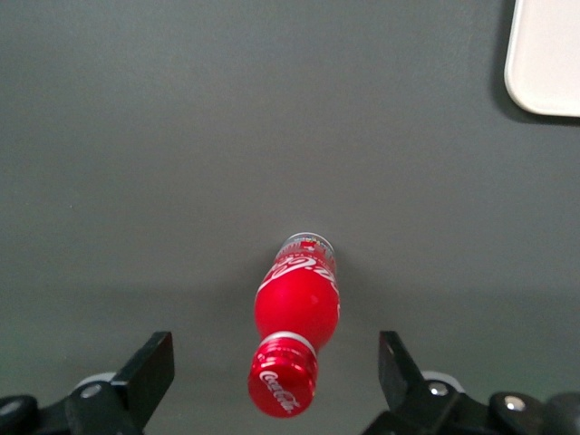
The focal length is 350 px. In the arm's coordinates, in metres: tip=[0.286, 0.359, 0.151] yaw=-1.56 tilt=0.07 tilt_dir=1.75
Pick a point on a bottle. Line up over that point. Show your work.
Bottle: pixel (298, 307)
Going straight down, the gripper lands at: (280, 307)
Offset right in the picture ≈ 0.010 m
Offset up in the picture ≈ -0.001 m
Picture right, in the arm's axes = (cos(yaw), sin(yaw)) = (cos(-1.56), sin(-1.56)) = (0.011, -1.000)
Picture up, in the arm's axes = (-sin(yaw), cos(yaw)) = (1.000, 0.011)
Move = offset right * picture right + offset up * picture up = 0.010 * (0.011, -1.000) + (-0.001) * (1.000, 0.011) = (-0.001, -0.010) m
Goal = tip + move = (0.286, 0.359) + (-0.001, -0.010) = (0.285, 0.349) m
Distance to move = sqrt((-0.001)^2 + (-0.010)^2) = 0.010 m
Lined up before moving (within 0.02 m)? 0.010 < 0.02, so yes
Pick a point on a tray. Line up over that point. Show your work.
Tray: pixel (548, 62)
Going straight down, the gripper lands at: (280, 307)
Offset right in the picture ≈ 0.207 m
Offset up in the picture ≈ 0.154 m
Picture right, in the arm's axes = (cos(yaw), sin(yaw)) = (cos(-1.56), sin(-1.56)) = (0.011, -1.000)
Picture up, in the arm's axes = (-sin(yaw), cos(yaw)) = (1.000, 0.011)
Move = offset right * picture right + offset up * picture up = 0.207 * (0.011, -1.000) + 0.154 * (1.000, 0.011) = (0.156, -0.205) m
Goal = tip + move = (0.286, 0.359) + (0.156, -0.205) = (0.442, 0.154) m
Distance to move = sqrt(0.156^2 + (-0.205)^2) = 0.258 m
Lined up before moving (within 0.02 m)? 0.258 >= 0.02, so no
